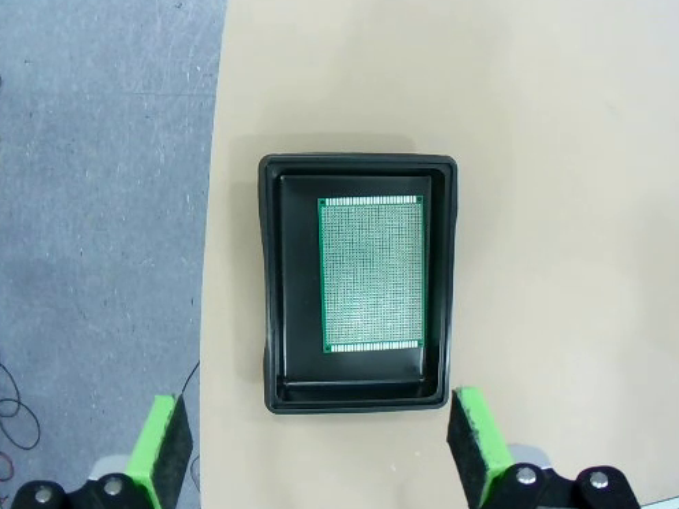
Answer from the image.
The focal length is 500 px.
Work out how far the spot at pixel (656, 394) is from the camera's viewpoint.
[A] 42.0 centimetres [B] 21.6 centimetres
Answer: A
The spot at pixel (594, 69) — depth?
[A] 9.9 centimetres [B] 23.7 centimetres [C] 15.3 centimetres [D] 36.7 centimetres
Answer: D
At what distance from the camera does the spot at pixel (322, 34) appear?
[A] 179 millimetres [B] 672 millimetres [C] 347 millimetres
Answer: C
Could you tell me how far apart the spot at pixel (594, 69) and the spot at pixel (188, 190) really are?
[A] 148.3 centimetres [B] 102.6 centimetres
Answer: B
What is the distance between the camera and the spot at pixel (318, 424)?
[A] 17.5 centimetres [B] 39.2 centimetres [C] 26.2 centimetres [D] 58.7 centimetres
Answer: B
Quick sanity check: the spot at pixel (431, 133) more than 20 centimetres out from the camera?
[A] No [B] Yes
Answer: B
